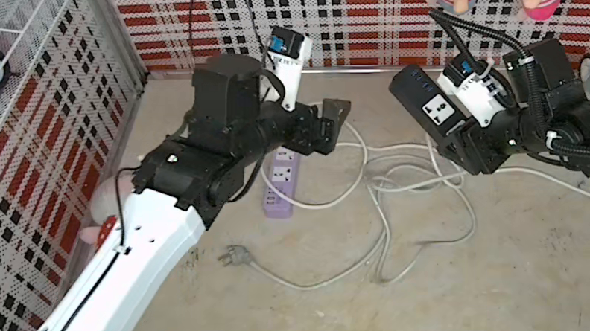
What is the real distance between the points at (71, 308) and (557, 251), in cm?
77.5
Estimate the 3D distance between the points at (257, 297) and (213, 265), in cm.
10.2
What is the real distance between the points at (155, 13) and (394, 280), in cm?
75.0
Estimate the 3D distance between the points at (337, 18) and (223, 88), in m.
0.702
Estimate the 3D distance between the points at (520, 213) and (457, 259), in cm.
15.8
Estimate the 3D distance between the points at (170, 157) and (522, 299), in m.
0.633
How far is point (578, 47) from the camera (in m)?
1.238
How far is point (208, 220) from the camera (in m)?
0.514
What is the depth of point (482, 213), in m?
1.004
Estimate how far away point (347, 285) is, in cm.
91.6
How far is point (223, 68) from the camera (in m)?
0.541
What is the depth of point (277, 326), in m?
0.874
